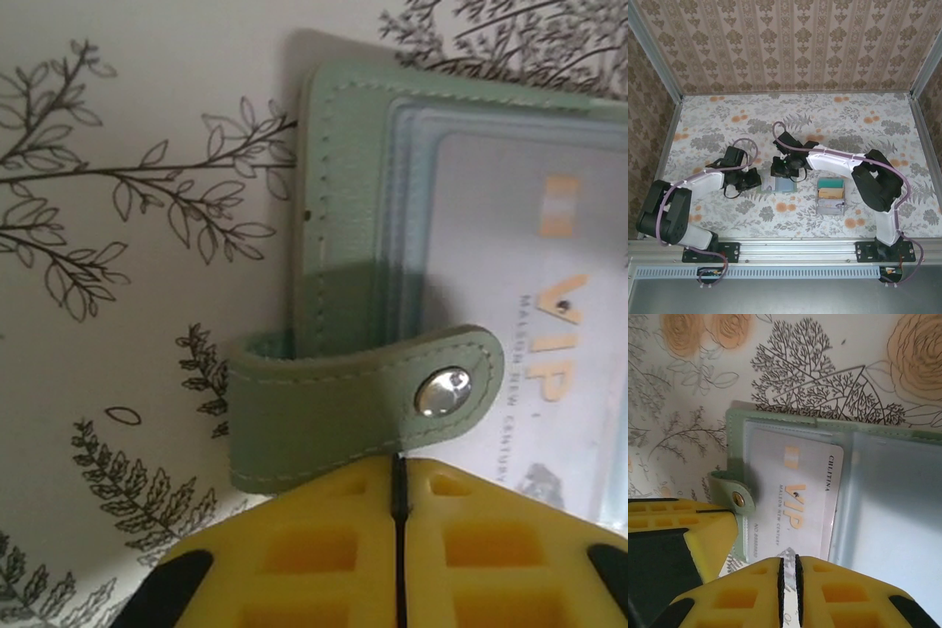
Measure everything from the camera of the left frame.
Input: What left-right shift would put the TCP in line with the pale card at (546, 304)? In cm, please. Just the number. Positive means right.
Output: 2.8
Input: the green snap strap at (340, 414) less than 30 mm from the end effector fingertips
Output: Yep
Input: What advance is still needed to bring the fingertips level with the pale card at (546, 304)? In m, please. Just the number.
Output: 0.028
